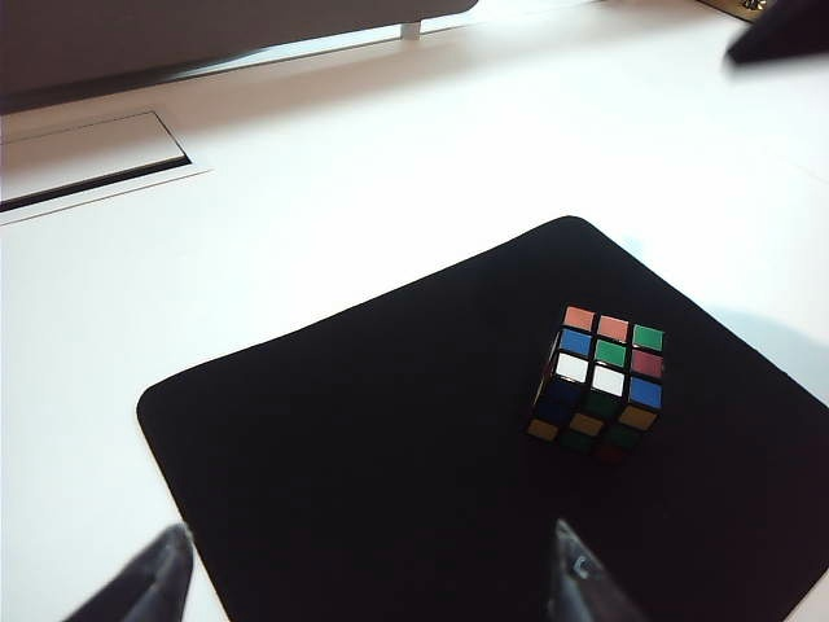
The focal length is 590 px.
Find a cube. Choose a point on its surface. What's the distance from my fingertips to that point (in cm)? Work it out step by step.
Where the fingertips would meet: at (368, 548), depth ≈ 9.5 cm
Cube: at (597, 404), depth ≈ 30.6 cm
Ahead = object depth - fingertip depth = 30.6 - 9.5 = 21.1 cm
Right of the fingertips ≈ 9.9 cm
Down from the fingertips ≈ 1.0 cm
Distance = √(ahead² + right² + down²) = √(21.1² + 9.9² + 1.0²) = 23.3 cm
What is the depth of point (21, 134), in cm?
49.5
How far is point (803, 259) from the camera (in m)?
0.49
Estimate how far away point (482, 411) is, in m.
0.35
